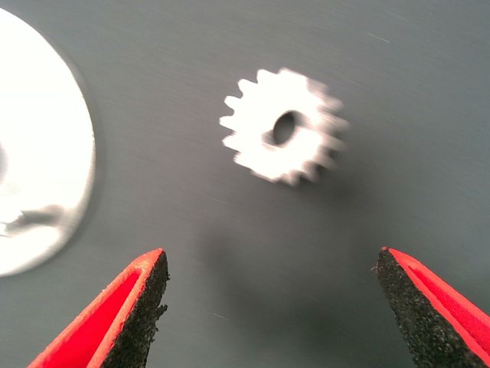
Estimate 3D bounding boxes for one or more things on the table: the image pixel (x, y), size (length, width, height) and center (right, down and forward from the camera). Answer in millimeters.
- white gear: [262, 103], [50, 44, 24], [18, -22, 124] mm

